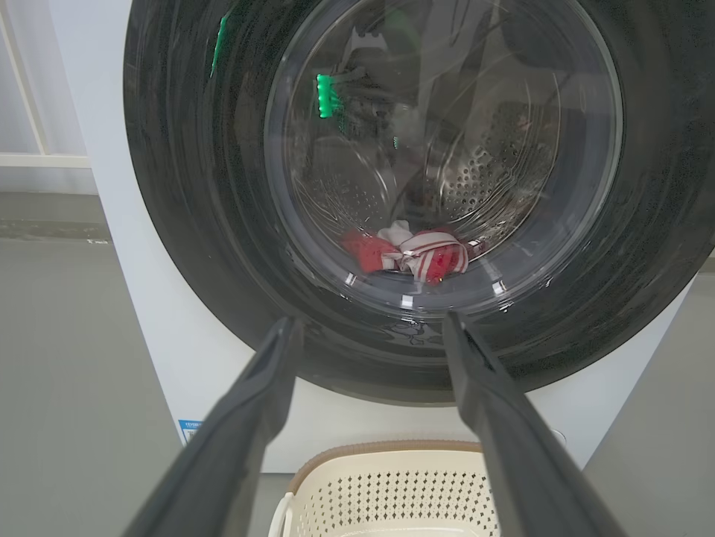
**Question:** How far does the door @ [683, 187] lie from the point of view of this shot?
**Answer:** approx. 251 millimeters

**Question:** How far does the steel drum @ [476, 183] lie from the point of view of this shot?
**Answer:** approx. 363 millimeters

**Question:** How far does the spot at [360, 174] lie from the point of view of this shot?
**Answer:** approx. 356 millimeters

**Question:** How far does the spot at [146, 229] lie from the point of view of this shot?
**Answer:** approx. 310 millimeters

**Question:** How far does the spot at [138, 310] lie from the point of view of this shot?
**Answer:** approx. 356 millimeters

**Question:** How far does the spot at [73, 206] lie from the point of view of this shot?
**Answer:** approx. 1067 millimeters

